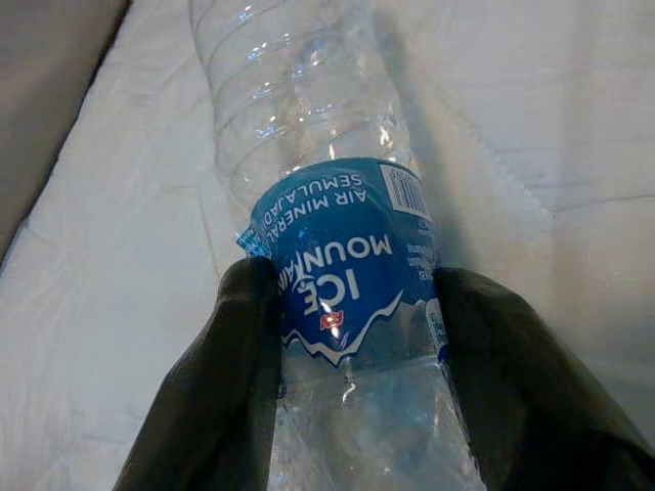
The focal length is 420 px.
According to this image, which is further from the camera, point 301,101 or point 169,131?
point 169,131

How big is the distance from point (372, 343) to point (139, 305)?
5.46 inches

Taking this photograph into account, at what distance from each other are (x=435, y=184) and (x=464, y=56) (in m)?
0.047

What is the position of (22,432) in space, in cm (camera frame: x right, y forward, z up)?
(-15.1, 20.8, -9.4)

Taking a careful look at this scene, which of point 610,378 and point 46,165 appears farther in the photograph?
point 46,165

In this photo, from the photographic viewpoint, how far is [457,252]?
0.110m

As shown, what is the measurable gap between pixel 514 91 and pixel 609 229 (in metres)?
0.050

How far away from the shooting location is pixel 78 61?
0.355 metres

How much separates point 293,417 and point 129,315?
0.127 m

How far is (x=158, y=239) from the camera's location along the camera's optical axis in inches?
7.73

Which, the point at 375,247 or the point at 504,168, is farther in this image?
the point at 504,168

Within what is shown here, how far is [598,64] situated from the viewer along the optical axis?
0.366ft

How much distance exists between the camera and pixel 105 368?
186 millimetres

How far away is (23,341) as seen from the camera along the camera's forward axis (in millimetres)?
240

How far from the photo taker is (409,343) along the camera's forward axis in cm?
8.6

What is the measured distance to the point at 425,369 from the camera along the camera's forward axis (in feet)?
0.280

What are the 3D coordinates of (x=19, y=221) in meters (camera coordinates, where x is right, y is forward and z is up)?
(-0.228, 0.309, 0.016)

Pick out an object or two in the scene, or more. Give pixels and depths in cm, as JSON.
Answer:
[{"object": "bottle", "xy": [328, 246], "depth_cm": 8.9}]
